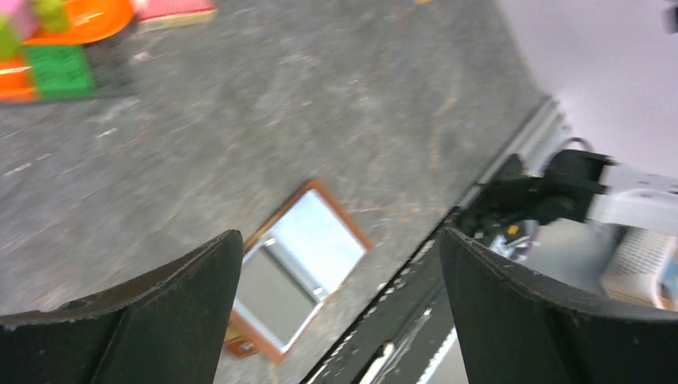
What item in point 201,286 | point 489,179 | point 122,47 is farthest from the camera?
point 489,179

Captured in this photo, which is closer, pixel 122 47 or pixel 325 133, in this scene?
pixel 122 47

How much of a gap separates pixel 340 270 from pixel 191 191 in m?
0.169

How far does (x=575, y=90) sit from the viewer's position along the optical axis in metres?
0.654

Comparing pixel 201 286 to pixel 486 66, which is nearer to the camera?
pixel 201 286

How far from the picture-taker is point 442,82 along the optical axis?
0.510 m

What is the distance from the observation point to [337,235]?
368 mm

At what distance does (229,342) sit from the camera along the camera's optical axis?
29.8 centimetres

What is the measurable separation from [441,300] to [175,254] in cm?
32.8

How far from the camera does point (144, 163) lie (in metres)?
0.290

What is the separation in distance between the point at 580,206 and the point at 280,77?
1.271 ft

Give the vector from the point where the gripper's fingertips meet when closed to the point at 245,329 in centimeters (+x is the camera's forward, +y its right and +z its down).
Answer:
(15.9, -8.6, 10.3)

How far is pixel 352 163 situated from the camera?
1.329 feet

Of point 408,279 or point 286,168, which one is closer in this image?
point 286,168

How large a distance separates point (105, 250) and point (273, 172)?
0.157 meters

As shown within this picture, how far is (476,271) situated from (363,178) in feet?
1.010

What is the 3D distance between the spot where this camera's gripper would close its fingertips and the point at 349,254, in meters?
0.230

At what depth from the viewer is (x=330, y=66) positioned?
1.324 feet

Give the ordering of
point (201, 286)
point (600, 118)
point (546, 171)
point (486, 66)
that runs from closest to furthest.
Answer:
1. point (201, 286)
2. point (546, 171)
3. point (486, 66)
4. point (600, 118)

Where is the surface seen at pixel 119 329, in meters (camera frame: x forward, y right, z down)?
(0.067, -0.044, 0.027)

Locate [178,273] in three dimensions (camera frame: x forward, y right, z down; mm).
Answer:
(95, -46, 22)

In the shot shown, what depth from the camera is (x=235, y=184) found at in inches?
12.96

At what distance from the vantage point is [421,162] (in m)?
0.467

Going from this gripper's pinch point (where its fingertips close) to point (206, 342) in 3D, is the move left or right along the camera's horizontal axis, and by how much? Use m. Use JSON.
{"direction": "left", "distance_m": 0.042}

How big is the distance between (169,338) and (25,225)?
244 mm

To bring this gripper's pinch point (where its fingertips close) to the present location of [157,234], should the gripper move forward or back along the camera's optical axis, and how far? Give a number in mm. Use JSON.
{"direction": "forward", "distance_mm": 139}

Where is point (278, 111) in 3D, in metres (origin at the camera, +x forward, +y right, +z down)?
(0.361, -0.069, -0.085)
